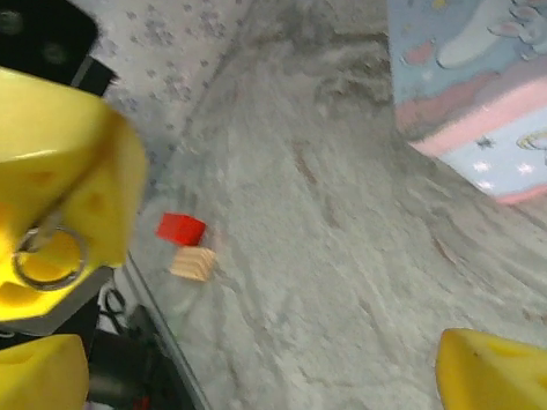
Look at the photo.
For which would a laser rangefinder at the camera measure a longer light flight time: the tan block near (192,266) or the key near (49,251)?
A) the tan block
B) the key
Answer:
A) the tan block
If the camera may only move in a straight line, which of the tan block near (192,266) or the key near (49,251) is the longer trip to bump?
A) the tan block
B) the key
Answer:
A) the tan block
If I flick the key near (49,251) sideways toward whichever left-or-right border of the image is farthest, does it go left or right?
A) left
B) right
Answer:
B) right
